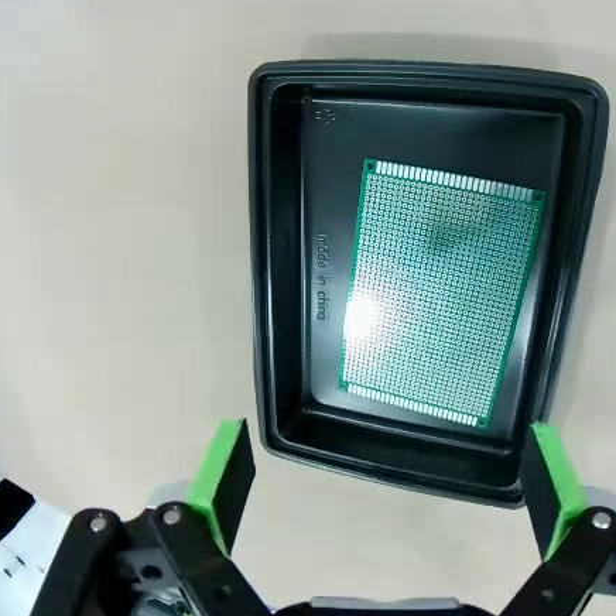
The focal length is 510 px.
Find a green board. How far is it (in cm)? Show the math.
Position in the image: (444, 240)
Edge pixels: (352, 278), (518, 310)
Apparent size = sqrt((518 - 352)^2 + (310 - 278)^2) = 169 px
True size: about 7.9 cm
Distance from the camera = focal length * true size / apparent size = 510 * 7.9 / 169 = 23.8 cm
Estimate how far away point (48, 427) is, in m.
0.365
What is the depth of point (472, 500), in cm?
22.7
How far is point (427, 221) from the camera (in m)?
0.221
